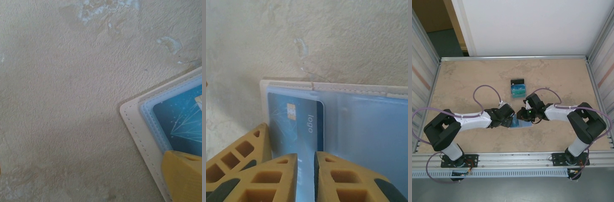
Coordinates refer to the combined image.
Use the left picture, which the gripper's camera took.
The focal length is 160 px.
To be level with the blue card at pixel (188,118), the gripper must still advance 1.0 cm.
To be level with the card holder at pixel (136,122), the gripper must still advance 1.7 cm.
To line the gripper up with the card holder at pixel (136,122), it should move 3.6 cm right and 1.5 cm up.
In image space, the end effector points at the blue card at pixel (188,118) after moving up.
